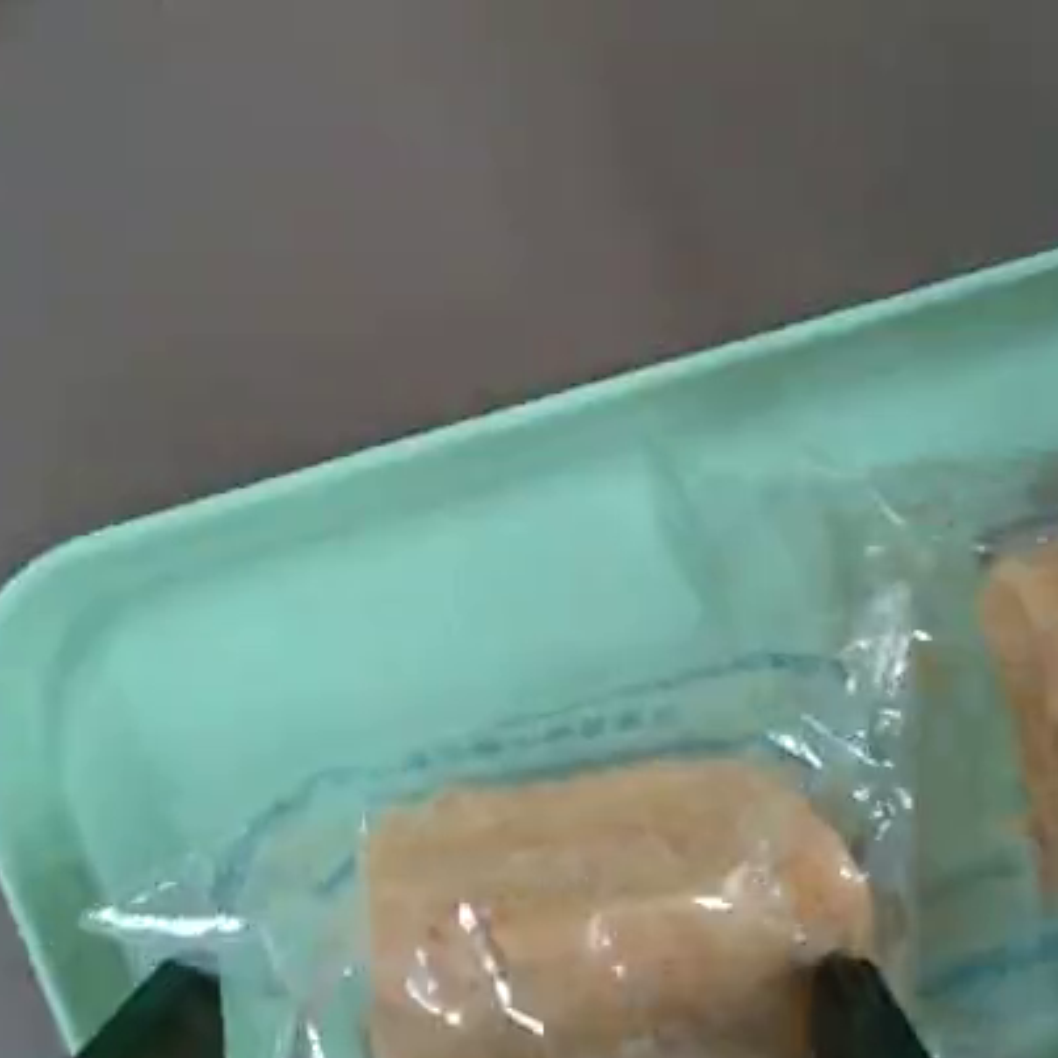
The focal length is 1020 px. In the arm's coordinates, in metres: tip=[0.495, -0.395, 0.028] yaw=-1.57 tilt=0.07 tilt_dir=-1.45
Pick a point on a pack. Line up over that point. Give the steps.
Pack: at (602, 907)
Spot straight below the gripper: (525, 974)
Error right in the image ≈ 0.010 m
Error up in the image ≈ 0.017 m
Image right, in the arm's axes = (cos(yaw), sin(yaw)) = (cos(-1.57), sin(-1.57)) = (0.001, -1.000)
Image up, in the arm's axes = (-sin(yaw), cos(yaw)) = (1.000, 0.001)
Move = error right × image right + error up × image up = 0.010 × (0.001, -1.000) + 0.017 × (1.000, 0.001) = (0.017, -0.010) m
Goal = tip + move = (0.495, -0.395) + (0.017, -0.010) = (0.512, -0.405) m
Distance to move = √(0.017² + (-0.010)²) = 0.01972 m
Lined up to begin with (within 0.02 m)? 0.01972 < 0.02, so yes
